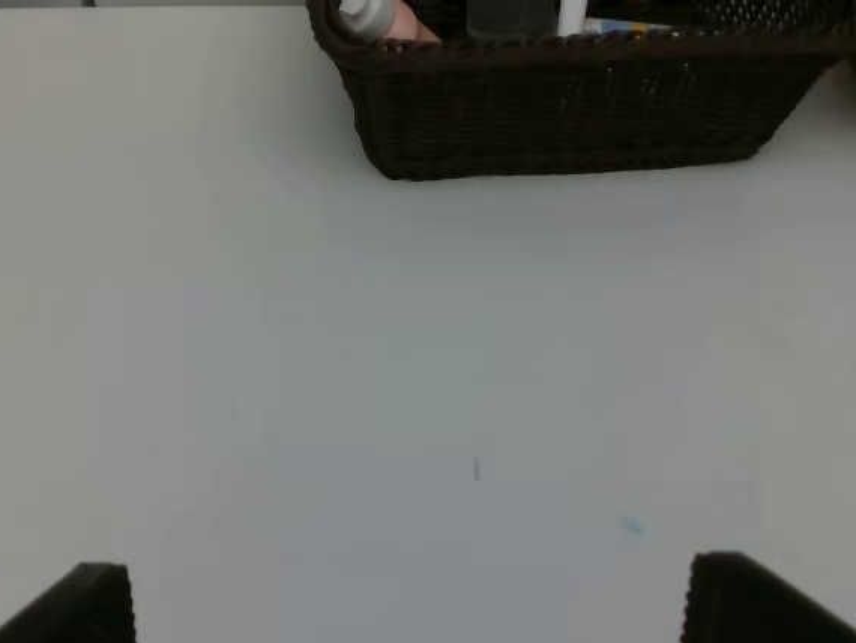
Operator: Gripper aimed at the bottle @ (380, 29), within 4 centimeters?
Robot: no
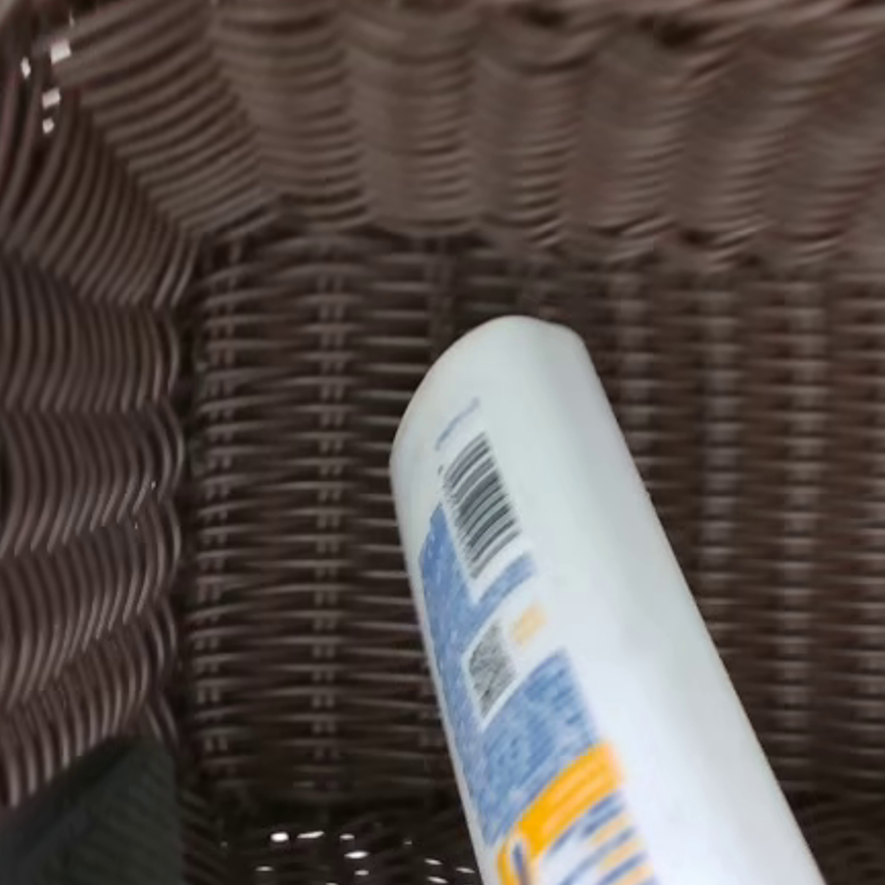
Operator: Gripper aimed at the dark basket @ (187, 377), within 4 centimeters?
Robot: no
